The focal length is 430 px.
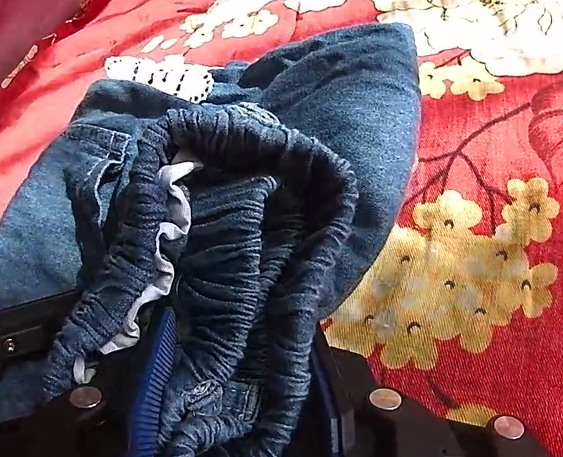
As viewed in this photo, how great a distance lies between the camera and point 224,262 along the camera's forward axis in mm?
101

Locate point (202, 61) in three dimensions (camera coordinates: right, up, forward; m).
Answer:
(-0.052, 0.113, 0.268)

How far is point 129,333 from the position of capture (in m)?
0.100

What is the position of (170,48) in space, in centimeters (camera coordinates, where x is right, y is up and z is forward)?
(-8.4, 14.0, 30.0)

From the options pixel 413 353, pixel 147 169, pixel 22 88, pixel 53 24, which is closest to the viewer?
pixel 147 169

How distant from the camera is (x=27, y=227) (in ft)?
0.507

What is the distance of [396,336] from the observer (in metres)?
0.125

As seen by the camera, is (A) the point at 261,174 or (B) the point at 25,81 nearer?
(A) the point at 261,174

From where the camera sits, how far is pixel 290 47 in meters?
0.168

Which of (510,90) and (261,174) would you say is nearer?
(261,174)

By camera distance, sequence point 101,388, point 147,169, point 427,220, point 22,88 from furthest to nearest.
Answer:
point 22,88 → point 427,220 → point 147,169 → point 101,388

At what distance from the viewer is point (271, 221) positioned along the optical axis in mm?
107

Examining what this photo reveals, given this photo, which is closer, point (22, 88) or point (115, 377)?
point (115, 377)

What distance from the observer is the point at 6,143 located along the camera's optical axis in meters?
0.341

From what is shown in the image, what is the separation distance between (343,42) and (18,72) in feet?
1.473

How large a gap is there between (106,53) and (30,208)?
26.7cm

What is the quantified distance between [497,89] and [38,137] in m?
0.337

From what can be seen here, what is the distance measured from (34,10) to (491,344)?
745 mm

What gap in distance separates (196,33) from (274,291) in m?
0.264

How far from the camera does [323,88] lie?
0.152m

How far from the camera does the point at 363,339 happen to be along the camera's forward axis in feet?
0.423

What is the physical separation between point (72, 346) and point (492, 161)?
0.149m

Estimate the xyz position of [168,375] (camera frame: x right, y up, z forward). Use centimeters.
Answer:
(-2.6, -3.5, 9.4)
